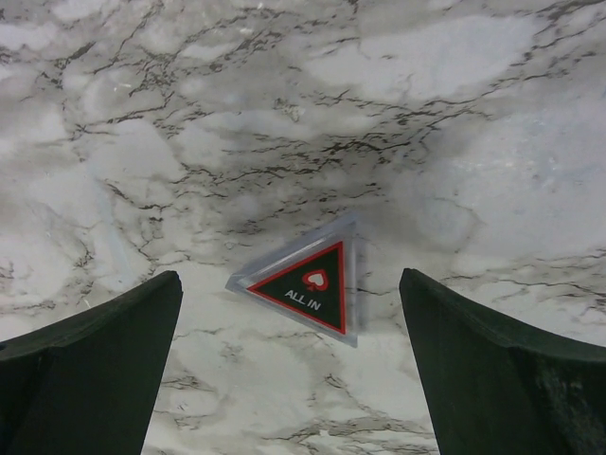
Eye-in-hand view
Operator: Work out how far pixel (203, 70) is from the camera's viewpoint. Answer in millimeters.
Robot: ~140 mm
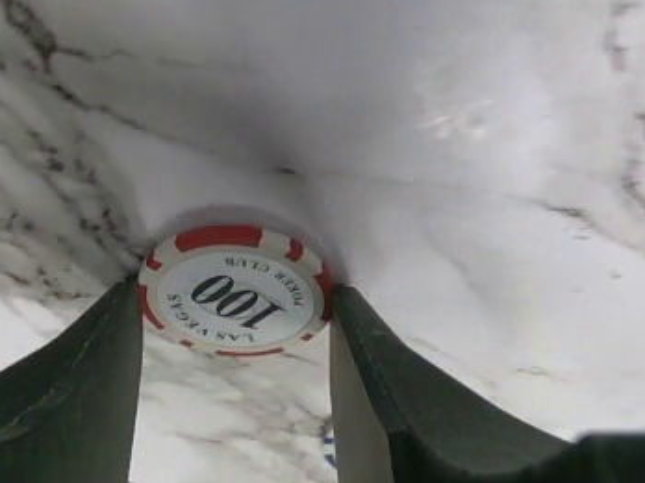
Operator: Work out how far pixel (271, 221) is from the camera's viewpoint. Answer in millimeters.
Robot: ~137 mm
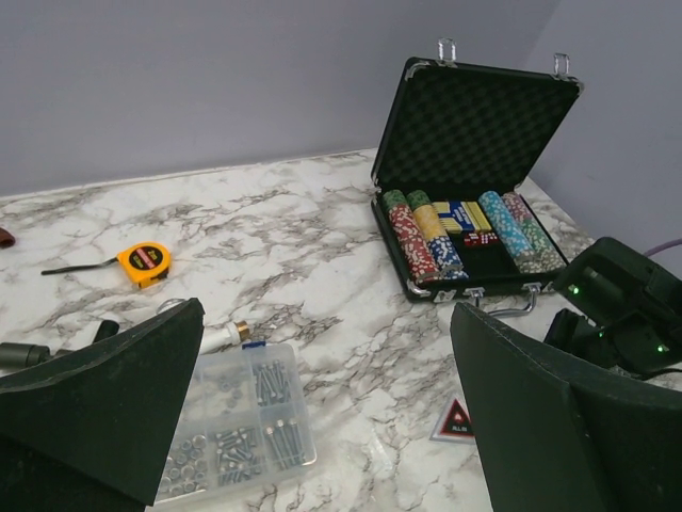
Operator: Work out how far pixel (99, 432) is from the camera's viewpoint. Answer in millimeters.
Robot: ~89 mm
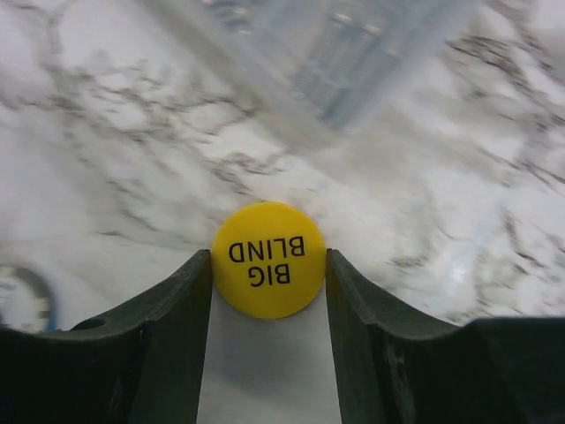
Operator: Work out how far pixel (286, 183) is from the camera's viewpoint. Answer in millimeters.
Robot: ~156 mm
